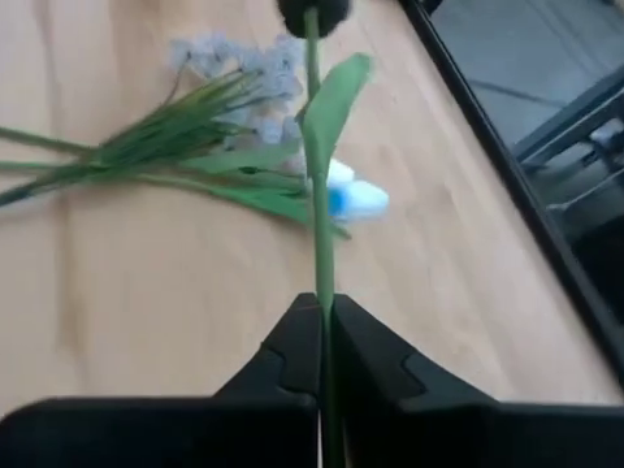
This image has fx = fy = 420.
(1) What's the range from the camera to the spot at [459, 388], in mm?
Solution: The camera is 63 millimeters from the spot at [459, 388].
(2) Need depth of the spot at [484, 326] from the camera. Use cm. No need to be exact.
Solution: Around 40 centimeters.
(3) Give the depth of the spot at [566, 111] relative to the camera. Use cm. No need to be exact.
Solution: About 211 centimeters from the camera.
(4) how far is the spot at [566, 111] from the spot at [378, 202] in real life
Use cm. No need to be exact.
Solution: Close to 222 centimeters.
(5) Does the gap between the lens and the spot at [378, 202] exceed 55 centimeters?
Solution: no
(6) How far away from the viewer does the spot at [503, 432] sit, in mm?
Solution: Estimated at 36 millimeters.
